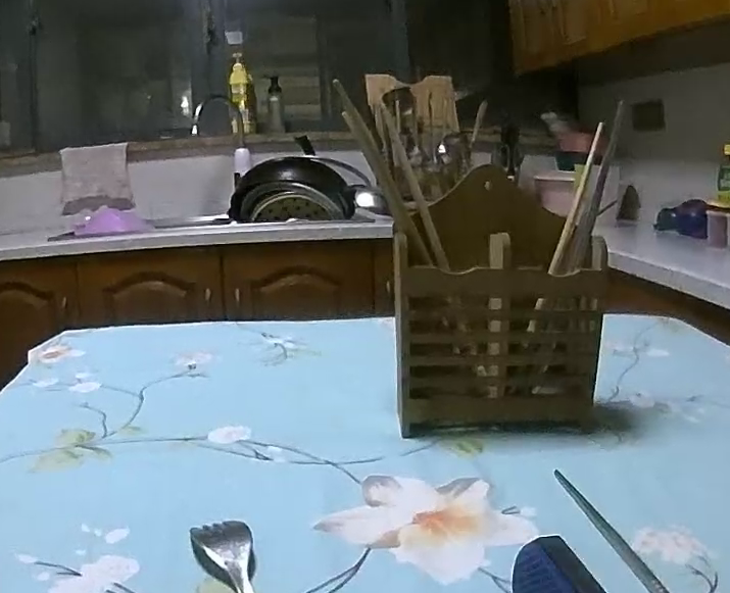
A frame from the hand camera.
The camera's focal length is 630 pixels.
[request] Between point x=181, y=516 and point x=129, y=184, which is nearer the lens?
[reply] point x=181, y=516
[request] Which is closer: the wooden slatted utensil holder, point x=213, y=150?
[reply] wooden slatted utensil holder
